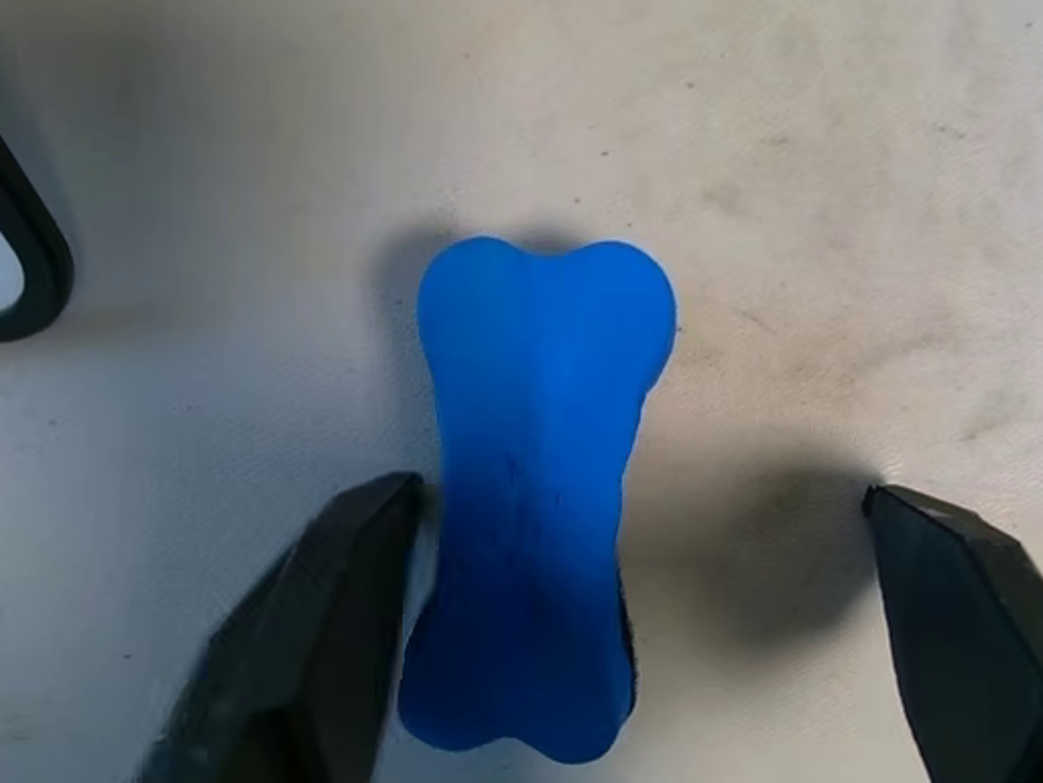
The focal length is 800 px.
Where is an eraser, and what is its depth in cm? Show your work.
Location: (535, 497)
Edges: (526, 743), (549, 256)
Span in the image = √((549 - 526)² + (743 - 256)²) = 488 px
Actual span ≈ 6.5 cm
Distance = focal length · actual span / span in the image = 800 · 6.5 / 488 = 10.7 cm
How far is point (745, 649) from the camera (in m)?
0.123
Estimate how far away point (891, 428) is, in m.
0.118
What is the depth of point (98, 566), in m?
0.119
